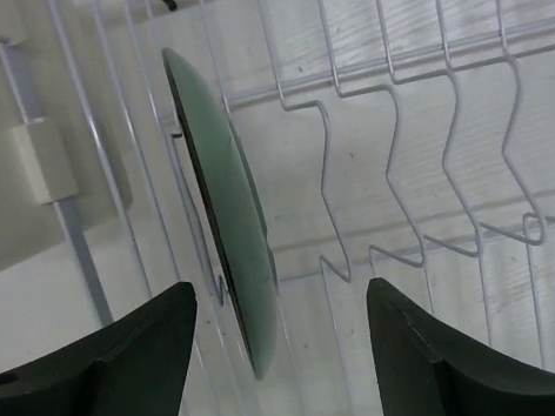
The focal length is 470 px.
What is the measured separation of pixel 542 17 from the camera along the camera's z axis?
256 mm

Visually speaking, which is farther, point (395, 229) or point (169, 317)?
point (395, 229)

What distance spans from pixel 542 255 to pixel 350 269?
0.12 m

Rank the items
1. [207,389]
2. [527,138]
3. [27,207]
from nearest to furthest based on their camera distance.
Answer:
[27,207], [527,138], [207,389]

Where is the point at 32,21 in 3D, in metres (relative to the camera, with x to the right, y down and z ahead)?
(-0.097, -0.073, 0.189)

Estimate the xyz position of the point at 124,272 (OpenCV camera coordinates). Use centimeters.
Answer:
(-10.1, 4.3, 31.0)

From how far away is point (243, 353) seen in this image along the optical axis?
0.31 meters

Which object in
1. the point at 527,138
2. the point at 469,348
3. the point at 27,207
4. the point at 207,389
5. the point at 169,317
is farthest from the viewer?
the point at 207,389

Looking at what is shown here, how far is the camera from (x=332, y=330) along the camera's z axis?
0.998 feet

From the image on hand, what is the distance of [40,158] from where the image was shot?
0.17 meters

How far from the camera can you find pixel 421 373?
0.08 m

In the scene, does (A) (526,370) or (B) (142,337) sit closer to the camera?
(A) (526,370)

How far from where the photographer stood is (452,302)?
0.29m

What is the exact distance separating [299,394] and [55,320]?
175 millimetres

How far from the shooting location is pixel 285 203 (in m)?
0.29

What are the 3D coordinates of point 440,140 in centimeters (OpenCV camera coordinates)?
(9.7, -4.0, 27.4)

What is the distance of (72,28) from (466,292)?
0.26 metres

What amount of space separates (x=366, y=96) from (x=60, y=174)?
0.17m

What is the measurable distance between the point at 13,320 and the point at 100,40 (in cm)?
19.9

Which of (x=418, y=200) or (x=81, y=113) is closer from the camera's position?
(x=81, y=113)

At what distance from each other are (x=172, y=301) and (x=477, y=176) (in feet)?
0.71

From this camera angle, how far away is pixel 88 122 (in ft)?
0.68

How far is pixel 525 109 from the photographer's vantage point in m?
0.27
